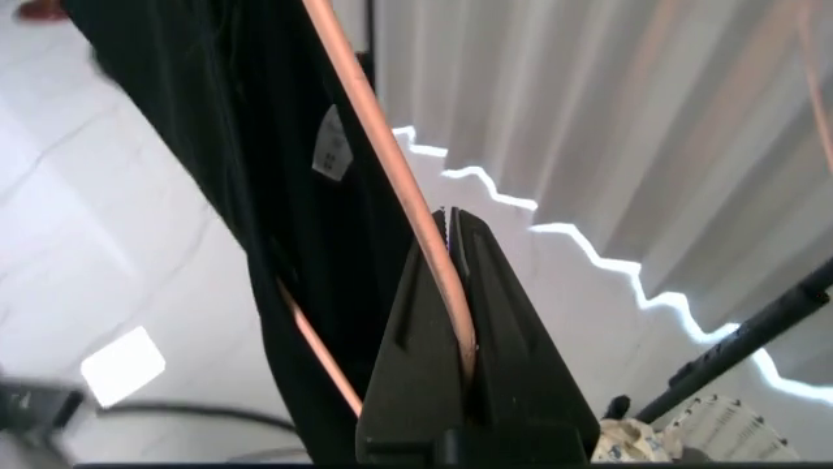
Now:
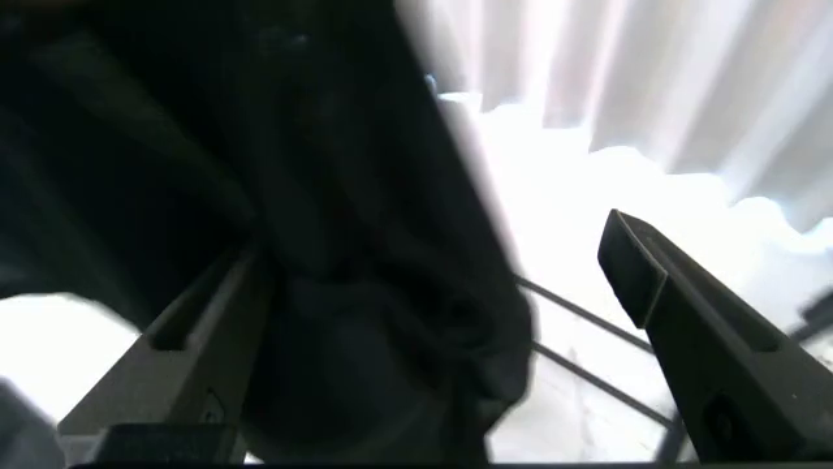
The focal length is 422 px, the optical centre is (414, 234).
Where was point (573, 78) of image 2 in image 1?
[531, 155]
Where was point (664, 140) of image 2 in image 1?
[600, 224]
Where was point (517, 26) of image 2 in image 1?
[491, 100]
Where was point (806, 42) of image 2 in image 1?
[712, 165]
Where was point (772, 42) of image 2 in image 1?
[688, 159]
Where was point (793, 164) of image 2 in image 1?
[699, 266]
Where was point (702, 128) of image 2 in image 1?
[631, 220]
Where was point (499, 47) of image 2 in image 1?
[473, 114]
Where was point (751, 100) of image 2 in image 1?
[671, 204]
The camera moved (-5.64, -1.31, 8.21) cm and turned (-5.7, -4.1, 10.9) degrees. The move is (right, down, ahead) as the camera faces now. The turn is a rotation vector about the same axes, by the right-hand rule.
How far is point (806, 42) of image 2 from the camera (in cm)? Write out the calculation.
In image 1: (712, 165)
Lens distortion: small
Corrected for the turn = (712, 165) rotated by (5.7, 4.1, -10.9) degrees = (745, 53)
Disparity in x = 745 - 806 = -61 px
Pixels from centre = 745 - 414 = 331 px
Depth = (focal length * move right - pixels from centre * move ahead) / disparity = (422 * (-5.64) - 331 * 8.21) / (-61) = (-2380.08 - 2717.51) / (-61) = -5097.59 / (-61) = 83.6 cm
